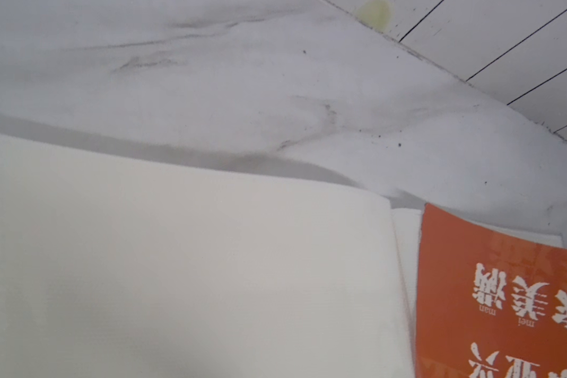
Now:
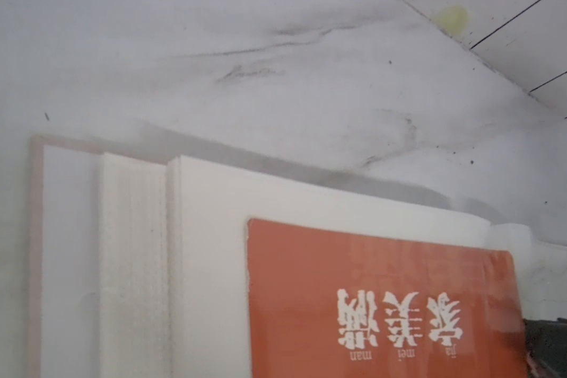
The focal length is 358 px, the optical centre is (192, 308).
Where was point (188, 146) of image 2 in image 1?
[81, 132]
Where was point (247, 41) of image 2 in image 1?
[146, 34]
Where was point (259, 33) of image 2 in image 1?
[158, 26]
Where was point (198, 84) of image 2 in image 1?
[92, 74]
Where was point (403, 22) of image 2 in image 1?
[318, 15]
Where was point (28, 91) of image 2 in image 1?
out of view
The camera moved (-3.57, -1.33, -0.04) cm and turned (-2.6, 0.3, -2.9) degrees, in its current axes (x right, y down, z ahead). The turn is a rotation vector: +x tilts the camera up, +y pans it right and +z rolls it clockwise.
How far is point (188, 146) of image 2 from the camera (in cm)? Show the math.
Match in image 1: (81, 132)
Lens distortion: small, but non-square pixels can throw off triangulation
Depth: about 12.5 cm
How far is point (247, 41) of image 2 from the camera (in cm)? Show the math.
Match in image 1: (146, 34)
Lens distortion: small, but non-square pixels can throw off triangulation
Depth: about 14.1 cm
